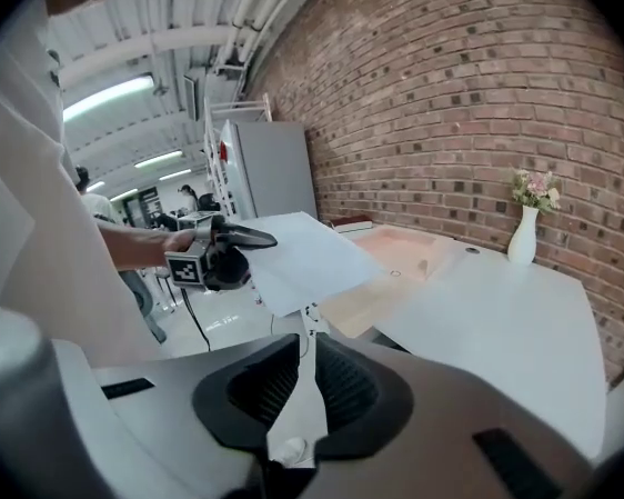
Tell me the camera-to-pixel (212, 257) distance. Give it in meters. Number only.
0.26
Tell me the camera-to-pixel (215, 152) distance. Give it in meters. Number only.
1.36
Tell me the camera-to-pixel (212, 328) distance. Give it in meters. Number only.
1.39
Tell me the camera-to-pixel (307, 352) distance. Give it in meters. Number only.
1.09
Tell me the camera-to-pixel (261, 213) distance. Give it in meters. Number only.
1.20
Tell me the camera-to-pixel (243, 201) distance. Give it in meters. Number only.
1.15
